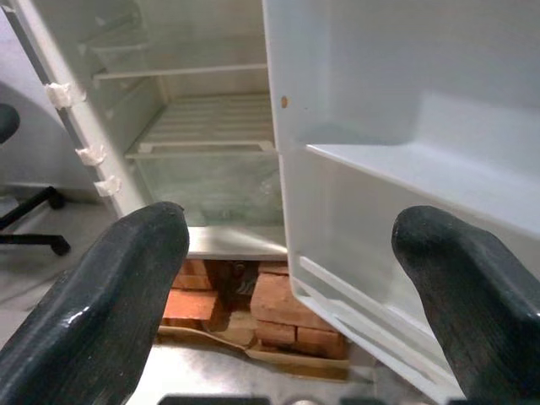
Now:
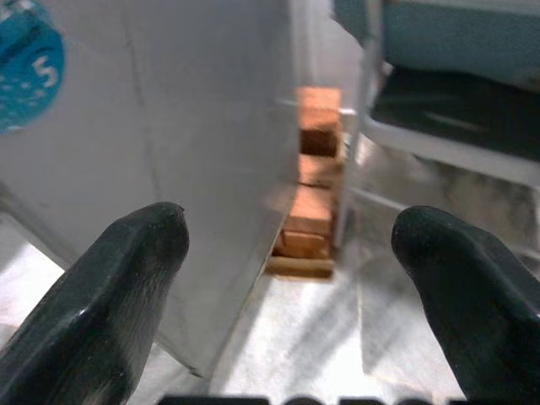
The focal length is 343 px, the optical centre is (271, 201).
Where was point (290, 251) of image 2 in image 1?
[302, 348]
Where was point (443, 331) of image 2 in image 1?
on the gripper
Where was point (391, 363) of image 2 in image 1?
out of view
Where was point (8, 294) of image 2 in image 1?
out of view
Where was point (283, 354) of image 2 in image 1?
out of view
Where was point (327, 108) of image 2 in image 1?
hidden
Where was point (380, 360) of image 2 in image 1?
out of view
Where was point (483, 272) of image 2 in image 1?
on the gripper
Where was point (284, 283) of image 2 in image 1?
[297, 384]
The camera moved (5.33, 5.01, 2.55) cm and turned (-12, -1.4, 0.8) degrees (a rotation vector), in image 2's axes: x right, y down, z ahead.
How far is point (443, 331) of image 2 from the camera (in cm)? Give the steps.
In image 1: it moves with the camera, so can't triangulate
Depth ≈ 8.1 cm
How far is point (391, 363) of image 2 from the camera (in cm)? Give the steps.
In image 1: out of view, so can't triangulate
Depth ≈ 69.2 cm
